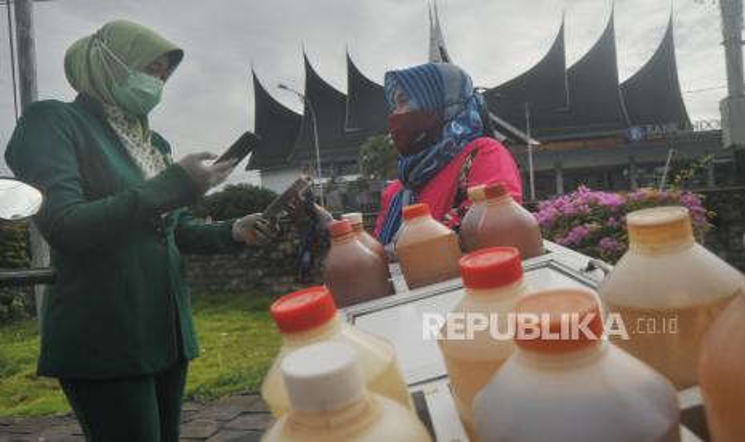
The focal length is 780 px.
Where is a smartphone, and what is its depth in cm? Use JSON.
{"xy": [287, 197], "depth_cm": 152.1}
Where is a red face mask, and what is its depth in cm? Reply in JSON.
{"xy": [414, 130], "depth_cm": 199.7}
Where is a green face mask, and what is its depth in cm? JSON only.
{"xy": [136, 90], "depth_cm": 169.7}
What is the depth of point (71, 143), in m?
1.518
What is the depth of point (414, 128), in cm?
199.6
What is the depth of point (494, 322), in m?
0.875
